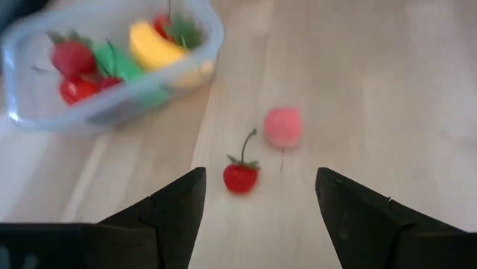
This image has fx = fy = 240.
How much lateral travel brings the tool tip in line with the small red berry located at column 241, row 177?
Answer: Looks like 10 millimetres left.
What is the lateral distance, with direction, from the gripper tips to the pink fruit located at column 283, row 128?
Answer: That's 22 millimetres right.
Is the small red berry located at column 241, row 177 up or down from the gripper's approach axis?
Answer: It's down.
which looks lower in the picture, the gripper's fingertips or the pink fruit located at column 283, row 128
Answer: In the picture, the gripper's fingertips appear lower than the pink fruit located at column 283, row 128.
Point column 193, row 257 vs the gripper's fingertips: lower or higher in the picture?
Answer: Point column 193, row 257 is lower in the picture.
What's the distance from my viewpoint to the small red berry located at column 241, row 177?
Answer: I'd estimate 178 millimetres.
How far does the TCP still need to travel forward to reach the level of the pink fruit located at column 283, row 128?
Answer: 80 millimetres forward.
